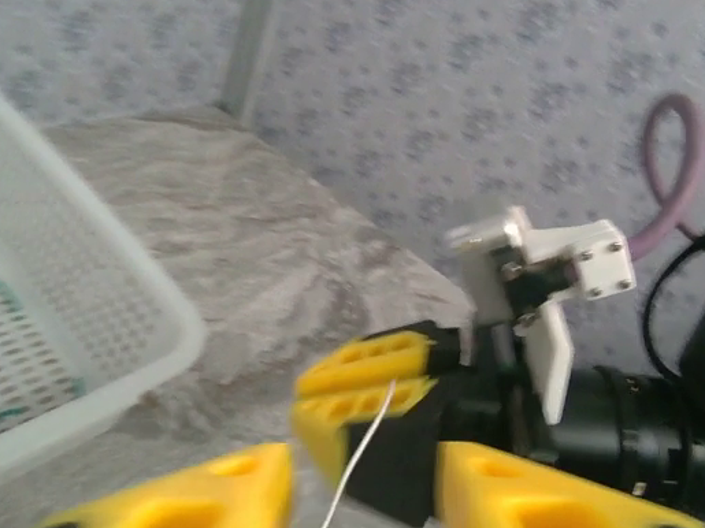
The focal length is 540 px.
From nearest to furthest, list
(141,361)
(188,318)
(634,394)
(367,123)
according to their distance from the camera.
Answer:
(634,394), (188,318), (141,361), (367,123)

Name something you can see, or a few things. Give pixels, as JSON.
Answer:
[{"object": "pale cable", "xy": [349, 468]}]

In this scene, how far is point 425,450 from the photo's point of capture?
0.195m

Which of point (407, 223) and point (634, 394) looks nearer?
point (634, 394)

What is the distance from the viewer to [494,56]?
0.623 metres

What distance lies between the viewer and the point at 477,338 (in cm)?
22.1

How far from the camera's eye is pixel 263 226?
2.006ft

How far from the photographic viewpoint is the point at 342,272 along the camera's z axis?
0.601m

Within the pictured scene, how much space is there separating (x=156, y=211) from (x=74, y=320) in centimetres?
19.6

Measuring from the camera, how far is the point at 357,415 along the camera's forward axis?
209mm

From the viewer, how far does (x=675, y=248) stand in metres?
0.574

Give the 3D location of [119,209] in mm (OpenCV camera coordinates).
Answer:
(-234, -54, 543)

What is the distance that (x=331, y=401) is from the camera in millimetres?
224

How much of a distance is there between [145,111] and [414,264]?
41.8 centimetres

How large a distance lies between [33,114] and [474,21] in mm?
515

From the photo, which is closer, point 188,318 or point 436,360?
point 436,360

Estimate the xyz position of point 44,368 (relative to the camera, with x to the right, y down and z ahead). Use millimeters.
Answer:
(-217, 74, 377)

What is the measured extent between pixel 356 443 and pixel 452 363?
0.182 feet
